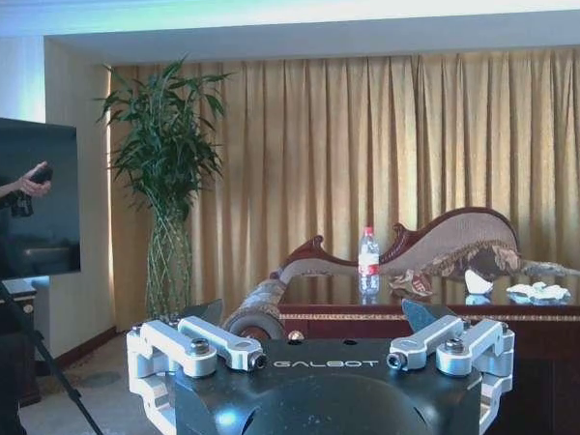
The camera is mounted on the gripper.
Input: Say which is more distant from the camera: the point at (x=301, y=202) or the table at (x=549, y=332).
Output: the point at (x=301, y=202)
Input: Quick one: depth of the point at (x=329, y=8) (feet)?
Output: 7.9 feet
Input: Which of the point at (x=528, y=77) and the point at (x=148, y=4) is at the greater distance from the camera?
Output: the point at (x=528, y=77)
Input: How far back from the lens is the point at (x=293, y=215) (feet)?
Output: 10.7 feet
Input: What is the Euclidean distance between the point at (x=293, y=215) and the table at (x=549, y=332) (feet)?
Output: 7.7 feet
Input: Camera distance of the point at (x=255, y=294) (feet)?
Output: 7.4 feet
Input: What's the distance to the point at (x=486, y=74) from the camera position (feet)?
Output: 10.3 feet
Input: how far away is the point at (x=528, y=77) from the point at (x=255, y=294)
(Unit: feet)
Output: 9.3 feet
